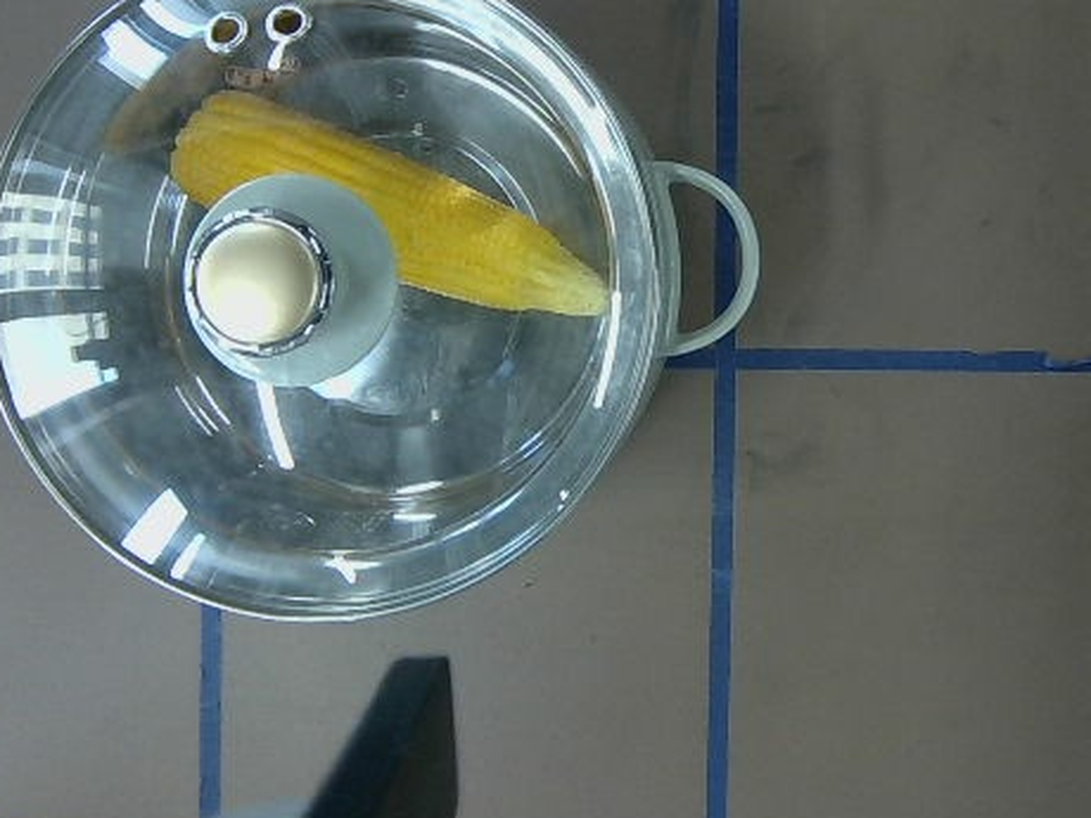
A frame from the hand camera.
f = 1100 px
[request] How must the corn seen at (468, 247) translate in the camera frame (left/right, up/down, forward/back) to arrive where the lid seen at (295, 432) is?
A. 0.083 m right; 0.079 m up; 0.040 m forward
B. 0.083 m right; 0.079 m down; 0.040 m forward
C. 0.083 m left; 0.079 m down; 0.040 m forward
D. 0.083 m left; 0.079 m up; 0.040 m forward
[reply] C
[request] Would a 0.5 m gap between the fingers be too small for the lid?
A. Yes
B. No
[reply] B
